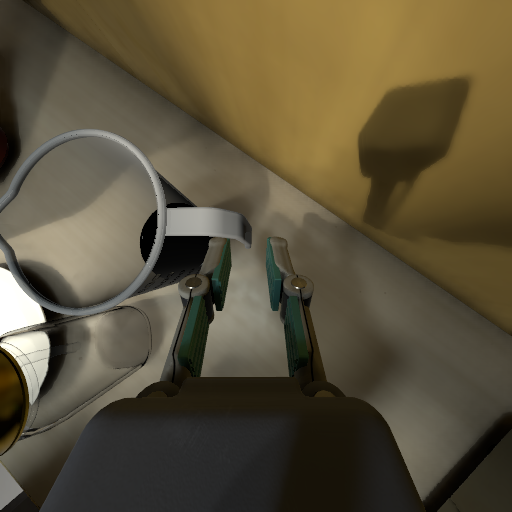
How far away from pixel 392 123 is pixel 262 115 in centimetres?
9.2

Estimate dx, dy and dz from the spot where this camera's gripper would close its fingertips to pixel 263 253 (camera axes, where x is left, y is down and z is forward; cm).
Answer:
(-1.3, -0.8, 9.6)

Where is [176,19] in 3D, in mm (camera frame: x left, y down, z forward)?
(45, -135, 120)

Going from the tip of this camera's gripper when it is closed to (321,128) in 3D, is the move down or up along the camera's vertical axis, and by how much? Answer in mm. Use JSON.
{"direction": "up", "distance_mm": 78}

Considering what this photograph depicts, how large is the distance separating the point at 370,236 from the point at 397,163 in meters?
0.119

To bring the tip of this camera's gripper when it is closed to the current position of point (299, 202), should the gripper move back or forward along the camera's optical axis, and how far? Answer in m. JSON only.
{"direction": "forward", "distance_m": 0.092}

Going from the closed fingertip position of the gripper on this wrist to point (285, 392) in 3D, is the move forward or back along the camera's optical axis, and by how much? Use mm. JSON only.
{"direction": "back", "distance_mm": 81}

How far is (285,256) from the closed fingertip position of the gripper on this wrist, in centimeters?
2.6

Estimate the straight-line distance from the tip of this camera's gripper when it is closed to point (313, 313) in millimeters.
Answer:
121

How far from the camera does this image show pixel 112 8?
157mm

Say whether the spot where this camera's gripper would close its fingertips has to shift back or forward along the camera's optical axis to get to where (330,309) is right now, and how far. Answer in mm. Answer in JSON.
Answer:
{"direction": "forward", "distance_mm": 83}

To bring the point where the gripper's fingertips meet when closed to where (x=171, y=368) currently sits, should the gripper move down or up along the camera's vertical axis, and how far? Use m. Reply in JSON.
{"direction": "down", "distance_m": 0.034}

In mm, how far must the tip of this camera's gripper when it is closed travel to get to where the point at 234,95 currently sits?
121

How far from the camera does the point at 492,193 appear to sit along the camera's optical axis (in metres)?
0.086

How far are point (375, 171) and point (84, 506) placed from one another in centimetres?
15.9

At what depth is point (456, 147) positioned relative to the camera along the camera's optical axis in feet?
0.260

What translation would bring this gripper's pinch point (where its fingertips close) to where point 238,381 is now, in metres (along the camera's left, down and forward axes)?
(0.000, 0.029, -0.079)

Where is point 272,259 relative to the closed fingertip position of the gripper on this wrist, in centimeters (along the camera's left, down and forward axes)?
(-1.4, -0.3, -1.6)

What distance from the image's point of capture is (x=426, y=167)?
0.314ft

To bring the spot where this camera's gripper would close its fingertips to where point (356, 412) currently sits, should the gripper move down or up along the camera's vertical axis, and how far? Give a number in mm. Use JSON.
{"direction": "down", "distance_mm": 30}
